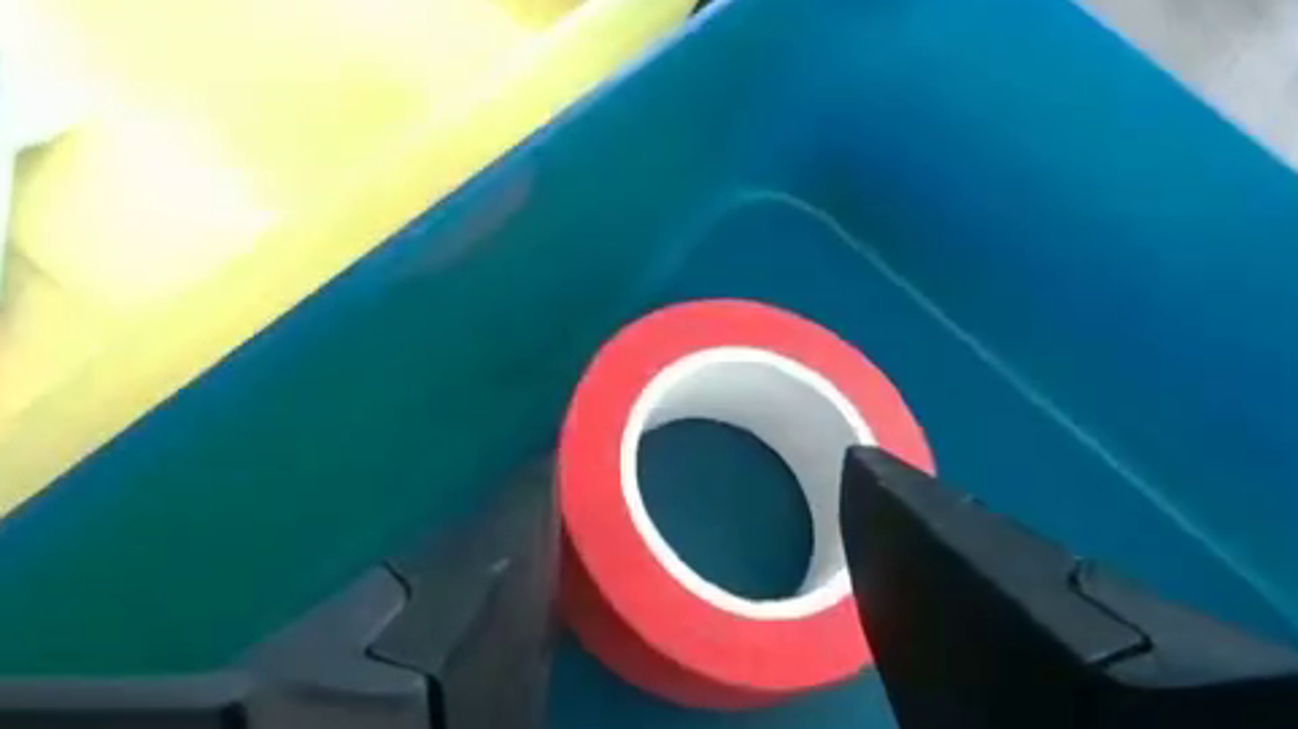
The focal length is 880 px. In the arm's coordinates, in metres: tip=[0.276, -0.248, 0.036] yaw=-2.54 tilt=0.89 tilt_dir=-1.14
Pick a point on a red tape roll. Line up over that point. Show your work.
Red tape roll: at (721, 514)
Spot straight below the gripper: (686, 542)
Offset right in the image ≈ 0.013 m
Offset up in the image ≈ 0.013 m
Image right, in the arm's axes = (cos(yaw), sin(yaw)) = (cos(-2.54), sin(-2.54)) = (-0.824, -0.566)
Image up, in the arm's axes = (-sin(yaw), cos(yaw)) = (0.566, -0.824)
Move = offset right * image right + offset up * image up = 0.013 * (-0.824, -0.566) + 0.013 * (0.566, -0.824) = (-0.003, -0.018) m
Goal = tip + move = (0.276, -0.248) + (-0.003, -0.018) = (0.273, -0.266) m
Distance to move = sqrt((-0.003)^2 + (-0.018)^2) = 0.018 m
Lined up to begin with (within 0.02 m)? 0.018 < 0.02, so yes
